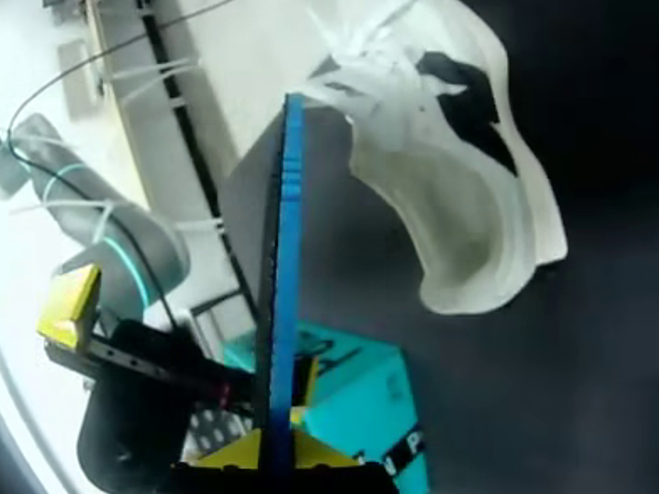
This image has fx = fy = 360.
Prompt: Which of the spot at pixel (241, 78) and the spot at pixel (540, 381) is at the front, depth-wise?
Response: spot at pixel (540, 381)

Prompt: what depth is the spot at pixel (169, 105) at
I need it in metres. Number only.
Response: 3.038

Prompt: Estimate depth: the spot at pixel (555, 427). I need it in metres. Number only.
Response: 0.271

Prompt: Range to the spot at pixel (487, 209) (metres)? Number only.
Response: 0.209

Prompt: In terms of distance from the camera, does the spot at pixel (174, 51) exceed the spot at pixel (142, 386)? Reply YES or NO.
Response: YES.

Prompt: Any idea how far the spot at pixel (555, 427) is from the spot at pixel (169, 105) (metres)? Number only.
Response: 3.635

